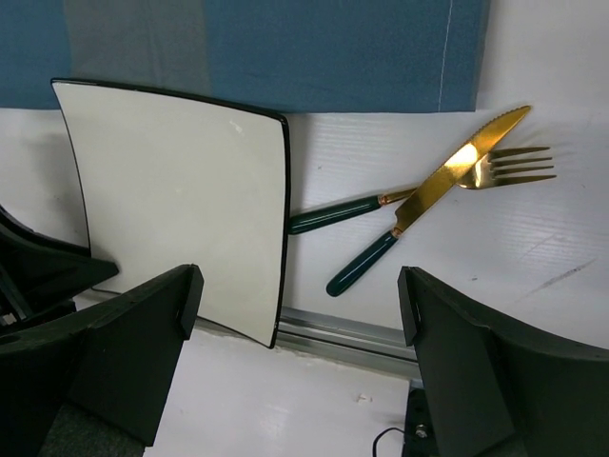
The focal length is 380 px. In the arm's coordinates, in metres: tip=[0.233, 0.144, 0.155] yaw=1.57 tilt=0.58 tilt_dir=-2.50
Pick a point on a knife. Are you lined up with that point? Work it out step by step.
Knife: at (366, 262)
Where the gripper would land: (379, 179)
Gap right in the image ≈ -0.004 m
Gap up in the image ≈ -0.067 m
Image right, in the arm's axes = (cos(yaw), sin(yaw)) = (cos(1.57), sin(1.57)) = (0.001, 1.000)
Image up, in the arm's axes = (-sin(yaw), cos(yaw)) = (-1.000, 0.001)
Move = gap right * image right + gap up * image up = -0.004 * (0.001, 1.000) + (-0.067) * (-1.000, 0.001) = (0.067, -0.004) m
New position = tip + move = (0.233, 0.144) + (0.067, -0.004) = (0.300, 0.140) m
Distance to move = sqrt(0.067^2 + (-0.004)^2) = 0.067 m
Lined up (within 0.02 m)? 0.067 >= 0.02, so no
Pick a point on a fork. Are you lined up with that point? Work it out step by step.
Fork: at (352, 208)
Where the gripper would land: (379, 179)
Gap right in the image ≈ -0.017 m
Gap up in the image ≈ -0.024 m
Image right, in the arm's axes = (cos(yaw), sin(yaw)) = (cos(1.57), sin(1.57)) = (0.001, 1.000)
Image up, in the arm's axes = (-sin(yaw), cos(yaw)) = (-1.000, 0.001)
Move = gap right * image right + gap up * image up = -0.017 * (0.001, 1.000) + (-0.024) * (-1.000, 0.001) = (0.024, -0.017) m
New position = tip + move = (0.233, 0.144) + (0.024, -0.017) = (0.257, 0.127) m
Distance to move = sqrt(0.024^2 + (-0.017)^2) = 0.029 m
Lined up (within 0.02 m)? 0.029 >= 0.02, so no
